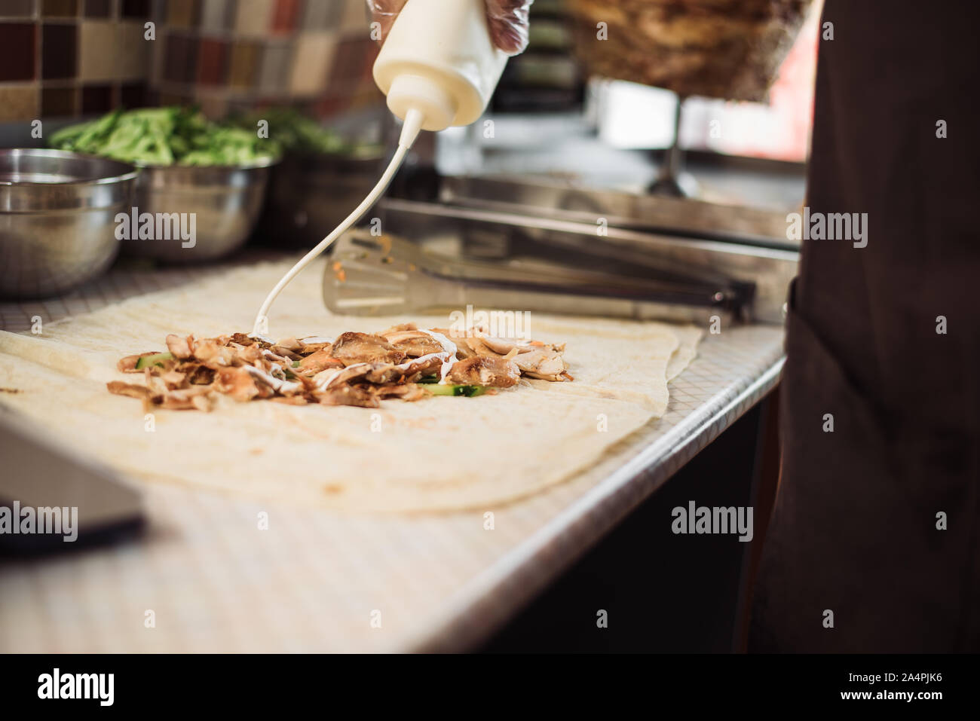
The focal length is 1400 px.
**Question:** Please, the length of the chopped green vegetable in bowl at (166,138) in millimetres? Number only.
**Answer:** 150

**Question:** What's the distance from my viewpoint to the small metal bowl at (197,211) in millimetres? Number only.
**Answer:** 925

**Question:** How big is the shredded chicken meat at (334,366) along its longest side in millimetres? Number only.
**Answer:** 242

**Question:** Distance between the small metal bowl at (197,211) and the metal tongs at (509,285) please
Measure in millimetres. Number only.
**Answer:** 216

